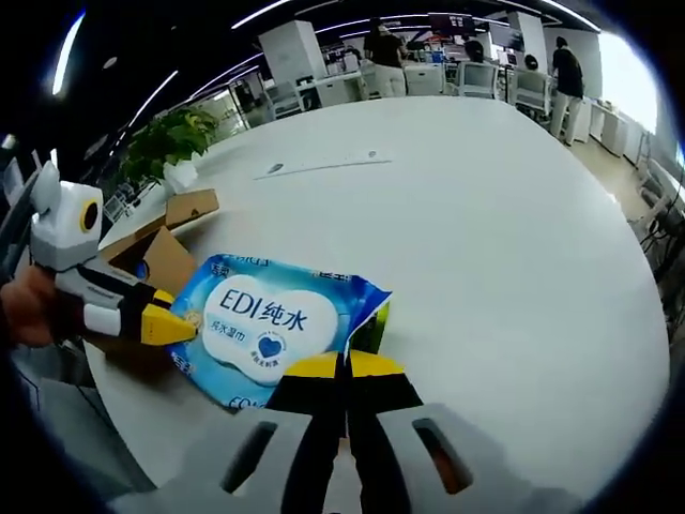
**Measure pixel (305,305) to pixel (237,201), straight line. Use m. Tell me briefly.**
Just about 0.344 m.

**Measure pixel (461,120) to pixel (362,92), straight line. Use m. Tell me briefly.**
Just about 2.658 m.

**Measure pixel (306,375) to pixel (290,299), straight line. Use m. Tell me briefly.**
Just about 0.069 m.

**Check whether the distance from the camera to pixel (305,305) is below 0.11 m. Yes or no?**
no

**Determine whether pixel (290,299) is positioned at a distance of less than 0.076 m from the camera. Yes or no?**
no

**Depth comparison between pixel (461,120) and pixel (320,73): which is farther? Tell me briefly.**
Farther: pixel (320,73)

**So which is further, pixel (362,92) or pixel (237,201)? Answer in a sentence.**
I'd go with pixel (362,92).

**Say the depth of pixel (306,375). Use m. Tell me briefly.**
0.085 m from the camera.

